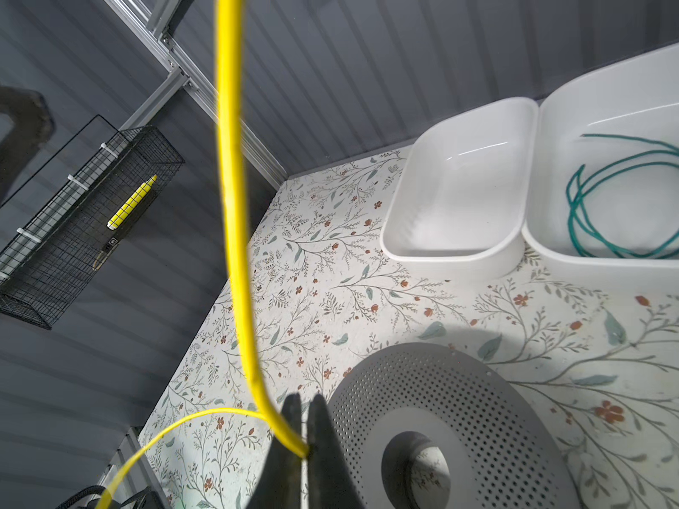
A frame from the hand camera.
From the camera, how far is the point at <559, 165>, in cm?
Around 38.6 centimeters.
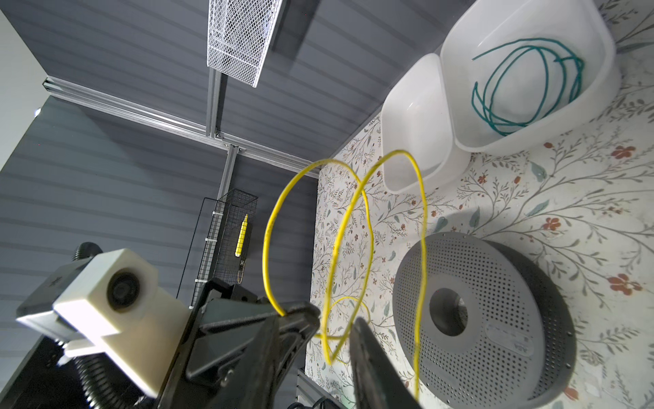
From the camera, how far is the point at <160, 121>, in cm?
Around 81.9 centimeters.
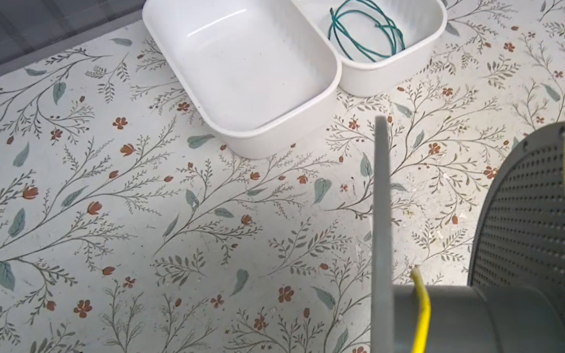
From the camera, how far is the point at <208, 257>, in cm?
Around 42.2 centimeters.
